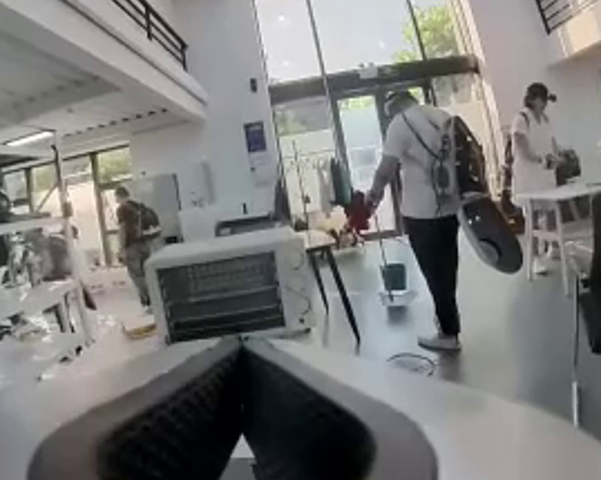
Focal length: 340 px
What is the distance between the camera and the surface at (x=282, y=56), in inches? The surface at (x=282, y=56) appears at a camera distance of 178.3 in.
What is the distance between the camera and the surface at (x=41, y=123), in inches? In camera coordinates, the surface at (x=41, y=123) has a depth of 137.8 in.
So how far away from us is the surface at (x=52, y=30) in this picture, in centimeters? Relative to the camera, the surface at (x=52, y=30) sits at a depth of 151.7 cm.
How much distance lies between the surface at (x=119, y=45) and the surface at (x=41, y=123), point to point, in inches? Measured point to point, the surface at (x=119, y=45) and the surface at (x=41, y=123) are 86.9 in apart.
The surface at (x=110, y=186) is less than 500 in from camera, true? Yes.
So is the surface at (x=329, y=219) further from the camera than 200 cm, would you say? Yes.
